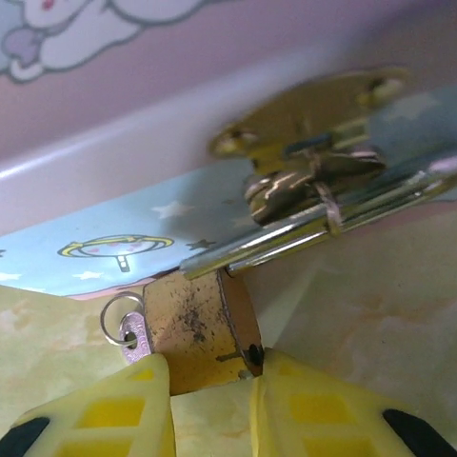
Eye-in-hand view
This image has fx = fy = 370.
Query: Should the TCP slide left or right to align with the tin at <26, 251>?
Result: left
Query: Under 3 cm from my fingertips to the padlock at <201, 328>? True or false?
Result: true
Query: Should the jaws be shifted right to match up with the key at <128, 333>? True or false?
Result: false
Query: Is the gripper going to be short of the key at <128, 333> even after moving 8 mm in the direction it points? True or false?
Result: true
